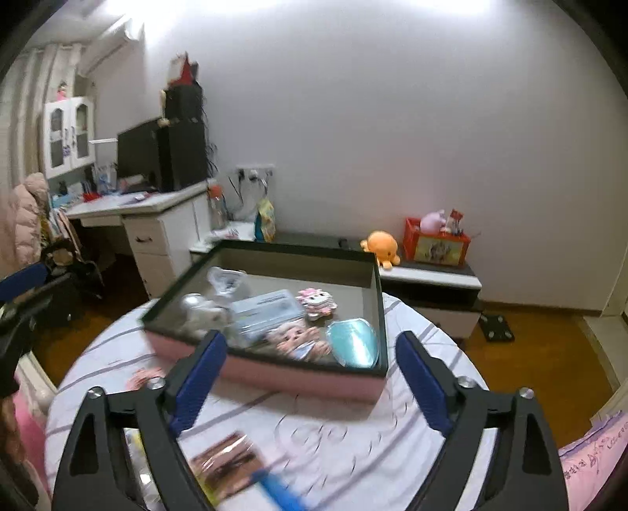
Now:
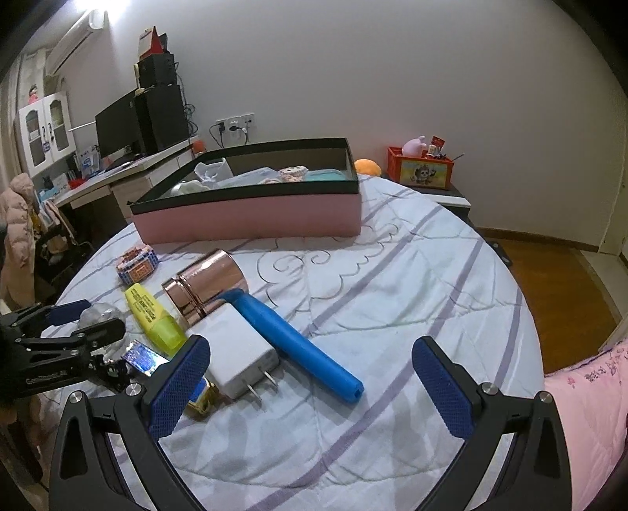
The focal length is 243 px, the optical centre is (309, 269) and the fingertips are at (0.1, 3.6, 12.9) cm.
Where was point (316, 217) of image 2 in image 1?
[339, 389]
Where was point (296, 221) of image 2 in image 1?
[318, 389]
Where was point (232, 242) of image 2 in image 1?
[250, 393]
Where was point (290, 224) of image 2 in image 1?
[310, 390]
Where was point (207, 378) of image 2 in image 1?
out of view
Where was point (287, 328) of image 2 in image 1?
[298, 506]
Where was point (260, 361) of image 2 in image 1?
out of view
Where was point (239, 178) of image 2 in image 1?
[257, 303]
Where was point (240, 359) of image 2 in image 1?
out of view
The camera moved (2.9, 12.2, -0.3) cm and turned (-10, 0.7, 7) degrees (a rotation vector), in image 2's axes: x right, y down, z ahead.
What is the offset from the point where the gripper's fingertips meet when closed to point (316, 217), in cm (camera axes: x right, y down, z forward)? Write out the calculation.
Match in image 1: (339, 389)
Lens distortion: too large to triangulate
Depth ~ 22.8 cm
Right of the camera = (x - centre x) * depth / focal length = (316 - 309) * 22.8 / 243 = 0.7 cm
Down from the camera = (y - centre y) * depth / focal length = (217 - 269) * 22.8 / 243 = -4.9 cm
From the fingertips = (right, down, depth) - fingertips = (0.7, -4.9, 22.8) - (0.1, 3.6, 12.9) = (0.6, -8.5, 9.9) cm
Between the fingers? no
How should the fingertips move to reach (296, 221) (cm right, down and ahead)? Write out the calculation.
Match in image 1: (318, 389)
Lens distortion: too large to triangulate
Depth ~ 23.2 cm
Right of the camera = (x - centre x) * depth / focal length = (296 - 309) * 23.2 / 243 = -1.2 cm
Down from the camera = (y - centre y) * depth / focal length = (221 - 269) * 23.2 / 243 = -4.6 cm
From the fingertips = (right, down, depth) - fingertips = (-1.2, -4.6, 23.2) - (0.1, 3.6, 12.9) = (-1.3, -8.2, 10.3) cm
Between the fingers? no
